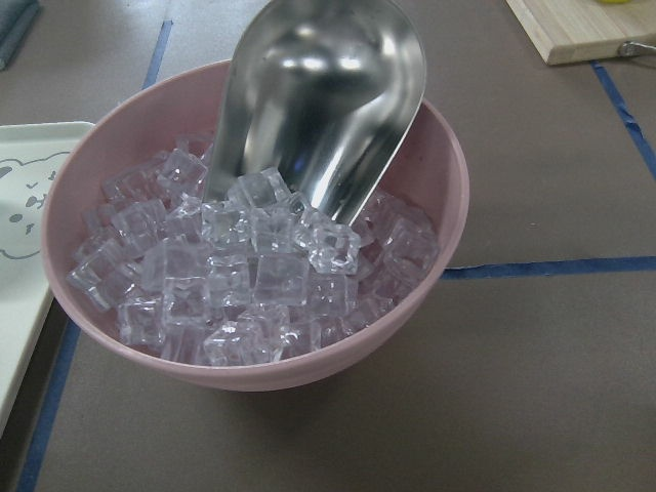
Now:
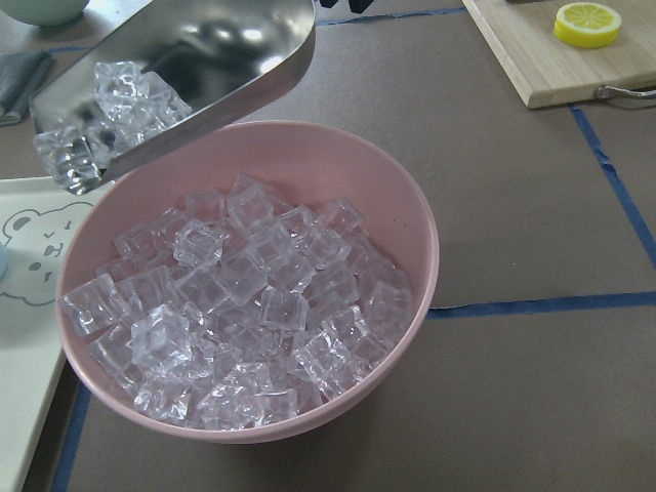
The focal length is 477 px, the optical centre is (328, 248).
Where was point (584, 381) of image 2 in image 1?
[607, 347]
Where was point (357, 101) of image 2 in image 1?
hidden
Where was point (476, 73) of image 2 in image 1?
[492, 27]
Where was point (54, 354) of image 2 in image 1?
[36, 309]
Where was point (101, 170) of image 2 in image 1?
moved
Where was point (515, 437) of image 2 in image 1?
[533, 403]
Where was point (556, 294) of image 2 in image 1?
[577, 256]
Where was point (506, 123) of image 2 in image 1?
[524, 79]
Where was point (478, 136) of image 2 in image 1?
[494, 92]
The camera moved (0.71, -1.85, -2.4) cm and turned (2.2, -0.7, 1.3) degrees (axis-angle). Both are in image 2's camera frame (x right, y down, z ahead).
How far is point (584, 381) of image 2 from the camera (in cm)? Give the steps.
Same point in image 1: (607, 347)
Lens distortion: small
Without the rotation = (607, 347) rotated by (-2.2, 0.7, -1.3) degrees = (620, 361)
Shift in x = 620 - 584 = 36 px
Pixels from centre = 620 - 328 = 292 px
Depth = (focal length * move right - pixels from centre * move ahead) / shift = (477 * 0.71 - 292 * (-2.4)) / 36 = (338.67 - (-700.8)) / 36 = 1039.47 / 36 = 28.9 cm
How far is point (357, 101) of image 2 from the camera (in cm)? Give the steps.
Same point in image 1: hidden, so can't triangulate
Estimated depth: about 47.4 cm
